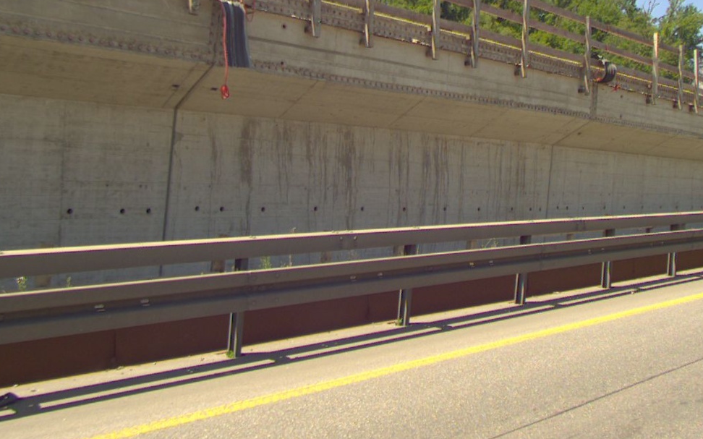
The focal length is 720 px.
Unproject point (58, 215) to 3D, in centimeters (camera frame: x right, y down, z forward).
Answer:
(-388, -6, 950)

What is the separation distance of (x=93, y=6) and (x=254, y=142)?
141 inches

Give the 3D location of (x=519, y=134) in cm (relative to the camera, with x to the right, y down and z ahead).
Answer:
(374, -182, 1594)

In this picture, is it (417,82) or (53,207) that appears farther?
(417,82)

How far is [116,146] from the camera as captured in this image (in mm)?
9916

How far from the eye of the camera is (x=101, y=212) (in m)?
9.87

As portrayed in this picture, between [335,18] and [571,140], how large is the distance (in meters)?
8.63

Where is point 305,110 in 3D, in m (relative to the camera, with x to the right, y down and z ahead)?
(-0.76, -1.74, 11.77)

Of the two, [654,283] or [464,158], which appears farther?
[464,158]

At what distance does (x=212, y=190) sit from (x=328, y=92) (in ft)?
7.77

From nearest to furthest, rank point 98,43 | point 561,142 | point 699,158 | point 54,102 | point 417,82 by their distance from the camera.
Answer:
point 98,43 < point 54,102 < point 417,82 < point 561,142 < point 699,158

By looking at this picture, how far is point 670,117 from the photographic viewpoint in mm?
19036

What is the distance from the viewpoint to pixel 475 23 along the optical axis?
1305 cm

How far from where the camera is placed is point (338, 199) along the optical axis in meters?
12.8

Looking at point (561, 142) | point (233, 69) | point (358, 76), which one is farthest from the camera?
point (561, 142)

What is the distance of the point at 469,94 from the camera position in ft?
43.8

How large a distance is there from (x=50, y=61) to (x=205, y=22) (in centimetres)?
203

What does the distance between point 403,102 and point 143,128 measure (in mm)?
4656

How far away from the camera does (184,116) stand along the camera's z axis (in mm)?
10528

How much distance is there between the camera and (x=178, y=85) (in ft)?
32.6

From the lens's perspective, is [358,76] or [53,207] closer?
[53,207]

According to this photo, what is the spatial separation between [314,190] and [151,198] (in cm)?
302

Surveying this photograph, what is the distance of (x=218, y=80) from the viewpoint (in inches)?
398
